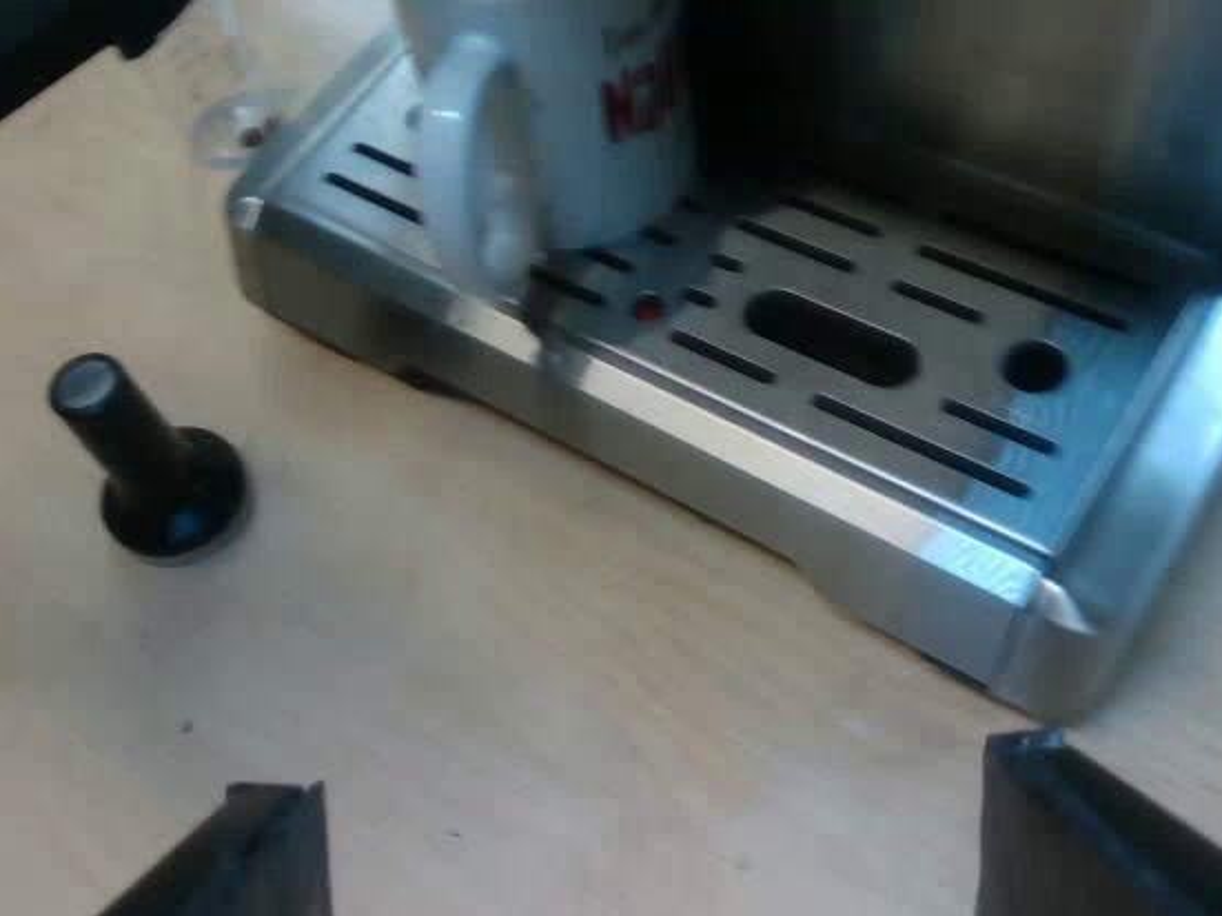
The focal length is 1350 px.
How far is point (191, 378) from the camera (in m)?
0.500
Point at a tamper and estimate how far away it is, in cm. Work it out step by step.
Location: (147, 466)
Endpoints: (50, 402), (227, 531)
Apparent size = sqrt((227 - 50)^2 + (531 - 402)^2) = 219 px
Actual size ≈ 7.2 cm
Distance = focal length * actual size / apparent size = 1350 * 7.2 / 219 = 44.4 cm
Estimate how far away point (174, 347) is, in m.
0.508
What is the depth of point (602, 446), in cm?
42.9
